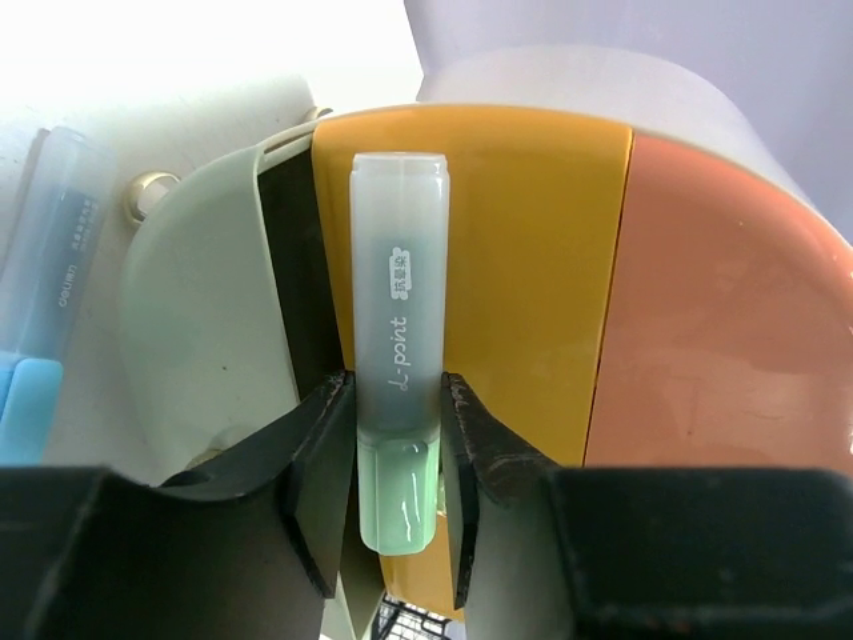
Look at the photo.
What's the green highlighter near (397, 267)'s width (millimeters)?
21 millimeters.

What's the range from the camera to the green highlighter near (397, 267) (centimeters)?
11.8 centimeters.

